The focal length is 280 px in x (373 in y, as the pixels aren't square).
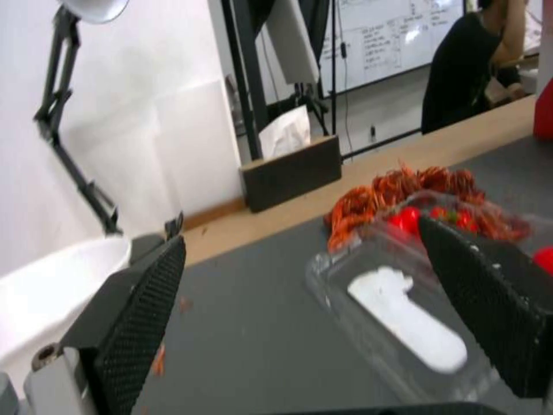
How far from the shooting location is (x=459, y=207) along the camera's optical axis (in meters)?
0.334

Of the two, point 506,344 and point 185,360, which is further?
point 185,360

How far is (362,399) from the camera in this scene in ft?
0.670

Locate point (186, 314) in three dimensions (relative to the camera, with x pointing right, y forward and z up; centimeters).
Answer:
(-11.4, 36.2, -10.1)

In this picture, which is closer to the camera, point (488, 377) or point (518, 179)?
point (488, 377)

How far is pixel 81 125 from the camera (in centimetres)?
61.9

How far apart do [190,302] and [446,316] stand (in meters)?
0.299

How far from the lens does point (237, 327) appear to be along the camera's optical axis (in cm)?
31.3

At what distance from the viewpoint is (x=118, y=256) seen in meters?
0.373

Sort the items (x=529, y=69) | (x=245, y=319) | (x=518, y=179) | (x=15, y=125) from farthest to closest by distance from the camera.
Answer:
(x=529, y=69) > (x=15, y=125) > (x=518, y=179) > (x=245, y=319)

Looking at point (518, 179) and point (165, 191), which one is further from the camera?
point (165, 191)

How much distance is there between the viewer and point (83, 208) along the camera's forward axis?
0.651 metres

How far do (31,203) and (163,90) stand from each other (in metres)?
0.351

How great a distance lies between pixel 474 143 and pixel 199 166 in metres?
0.615

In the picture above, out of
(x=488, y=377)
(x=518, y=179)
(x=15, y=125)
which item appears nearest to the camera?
(x=488, y=377)

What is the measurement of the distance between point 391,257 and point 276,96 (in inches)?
101.06

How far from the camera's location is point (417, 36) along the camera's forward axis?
8.476 ft

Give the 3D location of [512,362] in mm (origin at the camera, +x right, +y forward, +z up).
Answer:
(62, 73, -30)

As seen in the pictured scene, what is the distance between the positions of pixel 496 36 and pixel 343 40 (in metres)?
1.205

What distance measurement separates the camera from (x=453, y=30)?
5.525ft

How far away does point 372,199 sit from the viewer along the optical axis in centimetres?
42.3

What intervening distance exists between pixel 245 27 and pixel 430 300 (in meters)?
0.723

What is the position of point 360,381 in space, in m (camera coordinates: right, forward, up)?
(0.066, 0.216, -0.099)
